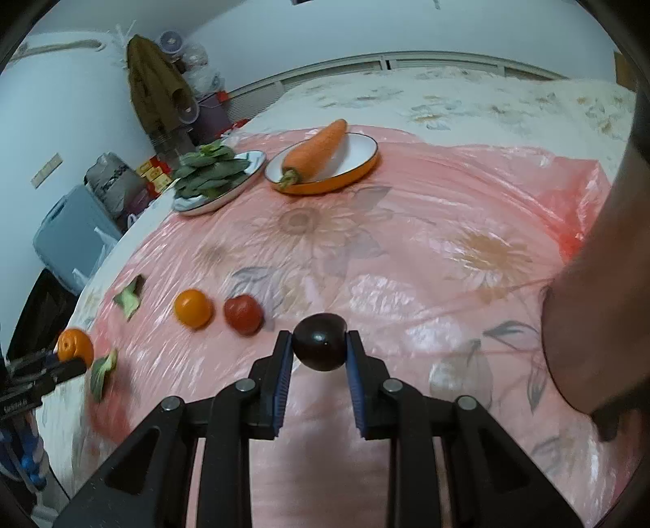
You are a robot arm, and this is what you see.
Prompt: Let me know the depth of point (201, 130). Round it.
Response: 160 cm

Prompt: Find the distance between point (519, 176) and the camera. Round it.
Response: 21 cm

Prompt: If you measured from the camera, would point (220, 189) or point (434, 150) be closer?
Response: Point (434, 150)

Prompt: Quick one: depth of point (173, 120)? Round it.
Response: 123 cm

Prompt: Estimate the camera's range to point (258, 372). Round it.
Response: 9 cm

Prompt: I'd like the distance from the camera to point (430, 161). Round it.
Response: 28 cm

